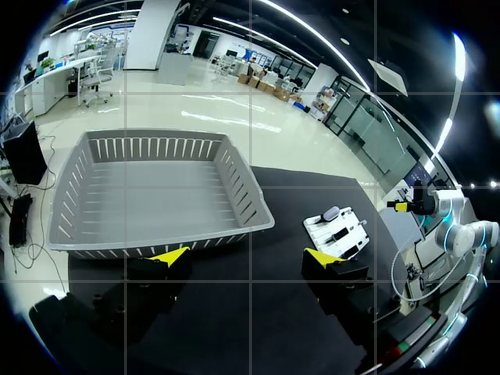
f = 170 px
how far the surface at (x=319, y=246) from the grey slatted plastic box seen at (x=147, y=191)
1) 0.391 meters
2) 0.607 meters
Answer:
1
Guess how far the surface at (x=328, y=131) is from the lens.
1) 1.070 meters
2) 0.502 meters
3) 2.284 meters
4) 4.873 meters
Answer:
4
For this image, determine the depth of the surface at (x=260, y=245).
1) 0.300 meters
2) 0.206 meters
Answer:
1
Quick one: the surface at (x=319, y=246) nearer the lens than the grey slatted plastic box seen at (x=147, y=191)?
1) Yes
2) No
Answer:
2
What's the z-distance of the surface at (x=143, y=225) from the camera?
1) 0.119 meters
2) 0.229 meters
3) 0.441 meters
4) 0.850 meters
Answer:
2
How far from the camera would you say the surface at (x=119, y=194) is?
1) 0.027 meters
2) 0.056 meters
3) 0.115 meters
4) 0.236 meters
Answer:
4
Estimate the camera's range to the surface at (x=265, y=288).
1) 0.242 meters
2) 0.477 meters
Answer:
1
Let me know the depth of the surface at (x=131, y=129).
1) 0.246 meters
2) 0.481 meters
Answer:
1
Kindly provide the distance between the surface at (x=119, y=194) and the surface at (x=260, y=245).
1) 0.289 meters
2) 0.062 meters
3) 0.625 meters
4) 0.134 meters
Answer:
1
